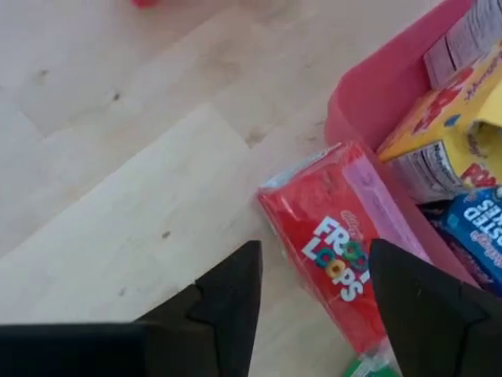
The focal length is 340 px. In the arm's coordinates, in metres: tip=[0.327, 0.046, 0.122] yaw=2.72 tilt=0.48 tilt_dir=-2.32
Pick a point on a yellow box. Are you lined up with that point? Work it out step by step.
Yellow box: pixel (489, 129)
Going straight down, the gripper lands at: (298, 247)
Offset right in the image ≈ 0.078 m
Offset up in the image ≈ 0.047 m
Image right, in the arm's axes = (cos(yaw), sin(yaw)) = (cos(2.72), sin(2.72)) = (-0.912, 0.409)
Image up, in the arm's axes = (-sin(yaw), cos(yaw)) = (-0.409, -0.912)
Move = offset right * image right + offset up * image up = 0.078 * (-0.912, 0.409) + 0.047 * (-0.409, -0.912) = (-0.090, -0.011) m
Target = tip + move = (0.327, 0.046) + (-0.090, -0.011) = (0.237, 0.035) m
Distance to move = sqrt((-0.090)^2 + (-0.011)^2) = 0.091 m
Lined up (within 0.02 m)? 0.091 >= 0.02, so no
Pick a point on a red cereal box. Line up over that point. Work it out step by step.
Red cereal box: pixel (326, 200)
Going straight down, the gripper lands at: (298, 247)
Offset right in the image ≈ 0.012 m
Offset up in the image ≈ 0.018 m
Image right, in the arm's axes = (cos(yaw), sin(yaw)) = (cos(2.72), sin(2.72)) = (-0.912, 0.409)
Image up, in the arm's axes = (-sin(yaw), cos(yaw)) = (-0.409, -0.912)
Move = offset right * image right + offset up * image up = 0.012 * (-0.912, 0.409) + 0.018 * (-0.409, -0.912) = (-0.018, -0.012) m
Target = tip + move = (0.327, 0.046) + (-0.018, -0.012) = (0.309, 0.034) m
Distance to move = sqrt((-0.018)^2 + (-0.012)^2) = 0.022 m
Lined up already (within 0.02 m)? 0.022 >= 0.02, so no
